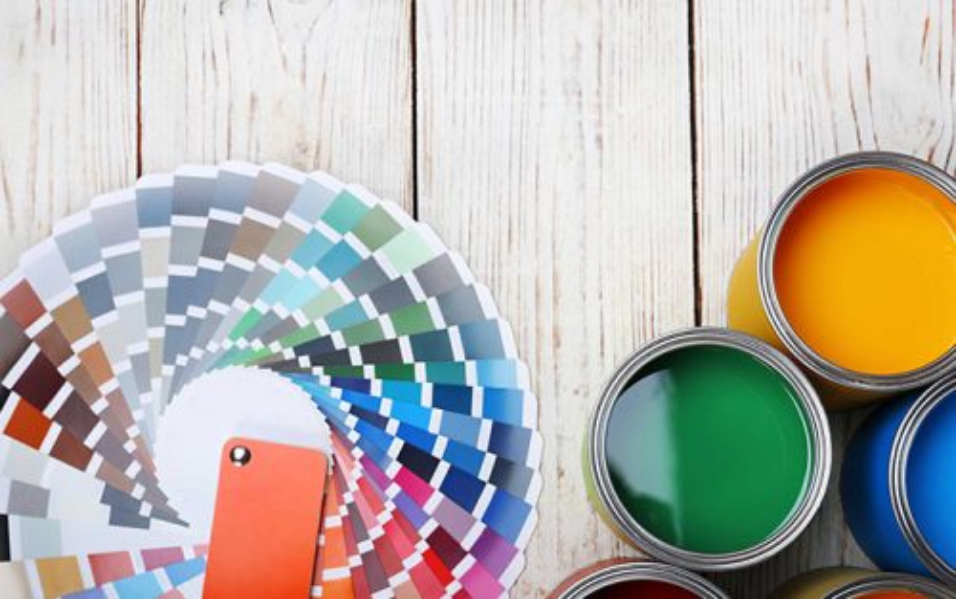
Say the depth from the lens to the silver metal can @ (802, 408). 81.8 centimeters.
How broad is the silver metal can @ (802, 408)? 10.6 centimeters wide.
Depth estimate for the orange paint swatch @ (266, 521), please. Looks like 86.5 centimeters.
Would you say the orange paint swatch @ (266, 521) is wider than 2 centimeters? Yes
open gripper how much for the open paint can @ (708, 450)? 10.8 centimeters, roughly.
